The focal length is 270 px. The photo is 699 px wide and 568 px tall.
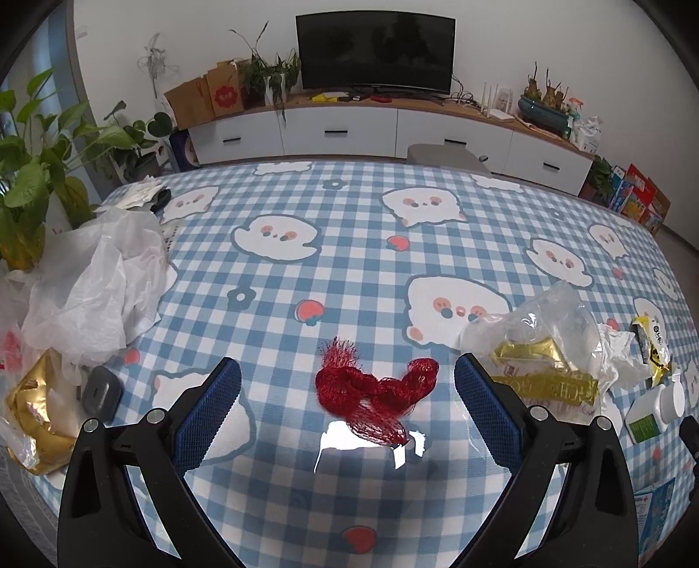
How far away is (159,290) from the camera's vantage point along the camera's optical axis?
0.23 meters

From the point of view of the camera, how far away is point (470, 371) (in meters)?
0.10

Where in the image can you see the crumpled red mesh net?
[375, 396]

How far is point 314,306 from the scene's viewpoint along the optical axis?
229 mm

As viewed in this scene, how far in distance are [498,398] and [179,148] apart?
1766 millimetres

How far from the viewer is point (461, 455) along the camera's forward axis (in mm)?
148

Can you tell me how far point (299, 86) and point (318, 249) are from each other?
1.31 metres

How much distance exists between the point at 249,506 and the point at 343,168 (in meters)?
0.41

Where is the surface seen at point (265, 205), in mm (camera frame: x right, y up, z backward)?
(-104, 105, -323)

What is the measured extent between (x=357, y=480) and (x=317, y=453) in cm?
3.3

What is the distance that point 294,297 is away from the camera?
23.5 cm

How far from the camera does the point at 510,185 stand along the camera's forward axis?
0.35m

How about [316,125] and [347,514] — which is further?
[316,125]

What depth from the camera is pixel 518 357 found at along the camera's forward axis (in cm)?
13.8

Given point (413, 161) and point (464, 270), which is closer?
point (464, 270)

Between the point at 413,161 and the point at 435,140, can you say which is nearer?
the point at 413,161

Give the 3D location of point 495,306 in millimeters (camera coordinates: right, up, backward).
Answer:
(136, -18, -220)

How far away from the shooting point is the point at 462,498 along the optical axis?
0.419ft
